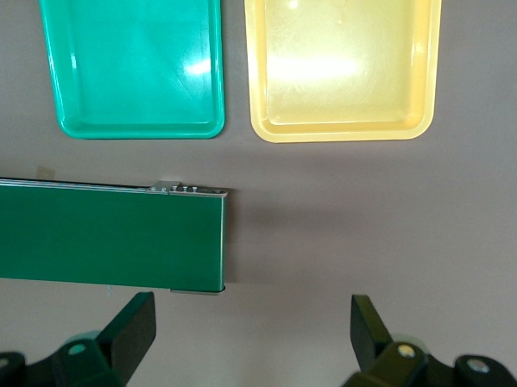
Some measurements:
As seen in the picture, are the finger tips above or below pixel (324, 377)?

In the picture, the finger tips are above pixel (324, 377).

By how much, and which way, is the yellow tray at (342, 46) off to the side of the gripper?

10.7cm right, approximately.

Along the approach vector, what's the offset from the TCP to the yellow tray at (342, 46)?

It's 34.9cm.

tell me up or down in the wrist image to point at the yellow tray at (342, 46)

Up in the wrist-cam view.

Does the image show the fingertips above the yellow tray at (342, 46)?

No.

